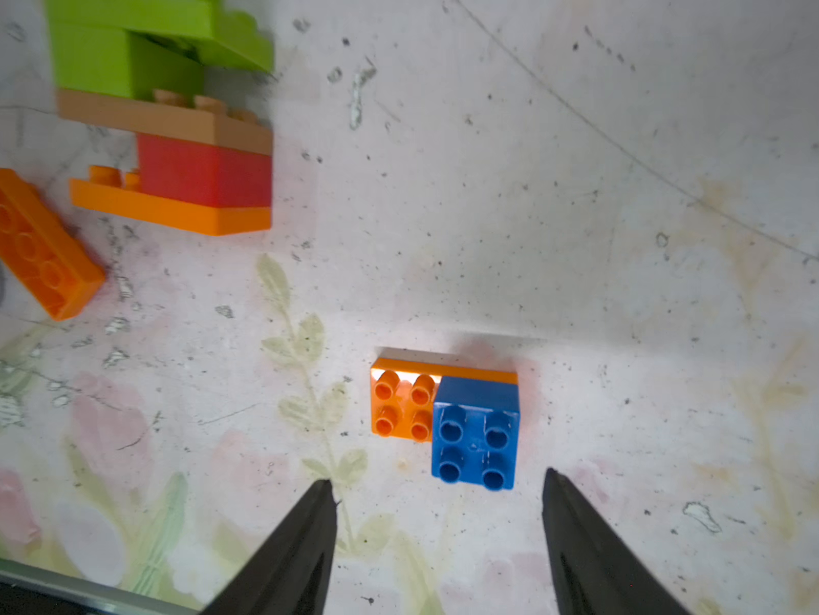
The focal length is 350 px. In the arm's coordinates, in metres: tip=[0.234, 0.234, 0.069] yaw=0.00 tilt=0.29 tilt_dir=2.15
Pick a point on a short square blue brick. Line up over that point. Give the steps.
Short square blue brick: pixel (476, 432)
Where the gripper would land: (451, 434)
Offset right in the image ≈ 0.009 m
Offset up in the image ≈ -0.001 m
Image right, in the arm's axes = (cos(yaw), sin(yaw)) = (cos(0.00), sin(0.00)) = (1.000, 0.000)
Image up, in the arm's axes = (-sin(yaw), cos(yaw)) = (0.000, 1.000)
Move = offset right · image right + offset up · image up = 0.009 · (1.000, 0.000) + (-0.001) · (0.000, 1.000) = (0.009, -0.001) m
New position = tip + move = (0.234, 0.234) + (0.009, -0.001) = (0.243, 0.233) m
Distance to move = √(0.009² + (-0.001)²) = 0.009 m
Lined up before moving (within 0.02 m)? 0.009 < 0.02, so yes
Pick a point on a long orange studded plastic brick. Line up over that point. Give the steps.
Long orange studded plastic brick: pixel (402, 409)
Where the gripper would land: (451, 434)
Offset right in the image ≈ -0.025 m
Offset up in the image ≈ -0.007 m, ignoring height (the point only appears above the landing spot because of the viewpoint)
Image right, in the arm's axes = (cos(yaw), sin(yaw)) = (cos(0.00), sin(0.00)) = (1.000, 0.000)
Image up, in the arm's axes = (-sin(yaw), cos(yaw)) = (0.000, 1.000)
Move = offset right · image right + offset up · image up = -0.025 · (1.000, 0.000) + (-0.007) · (0.000, 1.000) = (-0.025, -0.007) m
New position = tip + move = (0.234, 0.234) + (-0.025, -0.007) = (0.209, 0.227) m
Distance to move = √((-0.025)² + (-0.007)²) = 0.026 m
Lined up before moving (within 0.02 m)? 0.026 ≥ 0.02, so no
